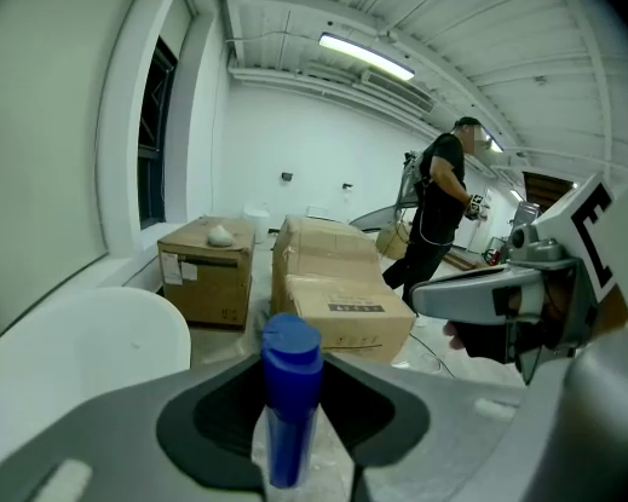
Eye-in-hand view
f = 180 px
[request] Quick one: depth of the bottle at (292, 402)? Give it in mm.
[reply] about 76mm
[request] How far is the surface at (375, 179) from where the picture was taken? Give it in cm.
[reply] about 342.2cm
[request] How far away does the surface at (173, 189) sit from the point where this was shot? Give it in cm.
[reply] about 134.1cm
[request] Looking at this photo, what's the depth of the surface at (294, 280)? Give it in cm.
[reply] about 80.4cm
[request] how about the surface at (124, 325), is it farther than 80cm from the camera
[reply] nope
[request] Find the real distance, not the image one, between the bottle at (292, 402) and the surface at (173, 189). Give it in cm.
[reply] about 189.3cm
